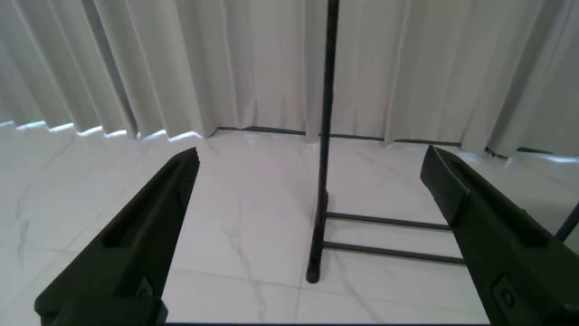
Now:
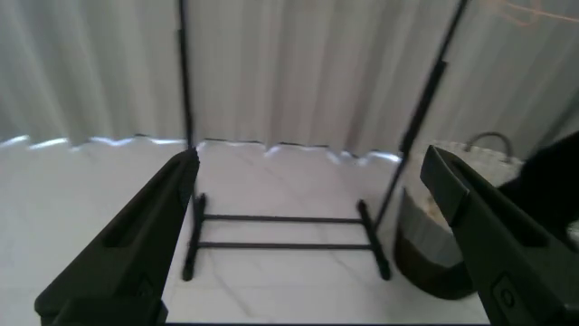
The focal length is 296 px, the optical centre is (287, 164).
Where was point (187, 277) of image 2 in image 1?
[313, 279]
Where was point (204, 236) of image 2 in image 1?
[328, 236]
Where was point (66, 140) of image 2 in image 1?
[196, 133]
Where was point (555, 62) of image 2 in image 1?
out of view
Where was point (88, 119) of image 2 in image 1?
[214, 115]
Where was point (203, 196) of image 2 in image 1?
[326, 192]
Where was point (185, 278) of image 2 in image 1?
[310, 280]
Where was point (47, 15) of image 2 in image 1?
[190, 15]
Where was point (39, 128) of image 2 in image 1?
[175, 122]
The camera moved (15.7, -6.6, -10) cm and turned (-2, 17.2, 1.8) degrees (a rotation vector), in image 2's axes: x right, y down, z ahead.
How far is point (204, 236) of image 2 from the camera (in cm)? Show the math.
Match in image 1: (328, 236)
Lens distortion: small
Without the rotation = (328, 236) rotated by (2, -17.2, -1.8) degrees = (241, 225)
Disparity in x = 241 − 204 = 37 px
Pixels from centre = 241 − 287 = -46 px
Depth = (focal length × move right − pixels from centre × move ahead) / disparity = (296 × 15.7 − (-46) × (-10)) / 37 = (4647.2 − 460) / 37 = 4187.2 / 37 = 113.2 cm
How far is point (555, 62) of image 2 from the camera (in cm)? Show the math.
Match in image 1: out of view, so can't triangulate
Depth ≈ 137.8 cm
